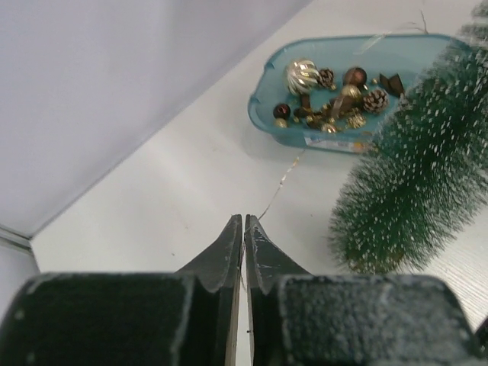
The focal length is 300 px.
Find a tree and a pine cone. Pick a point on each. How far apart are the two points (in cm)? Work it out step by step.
Tree: pixel (410, 194), depth ≈ 26.6 cm
Pine cone: pixel (375, 102), depth ≈ 55.3 cm
Gap in the image plane ≈ 18.7 cm
Depth gap = 55.3 - 26.6 = 28.7 cm
Distance = √(gap in the image plane² + depth gap²) = √(18.7² + 28.7²) = 34.3 cm
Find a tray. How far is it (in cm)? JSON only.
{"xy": [402, 53], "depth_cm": 56.8}
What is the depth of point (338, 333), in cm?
3.0
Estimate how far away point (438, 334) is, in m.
0.030
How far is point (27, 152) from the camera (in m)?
0.612
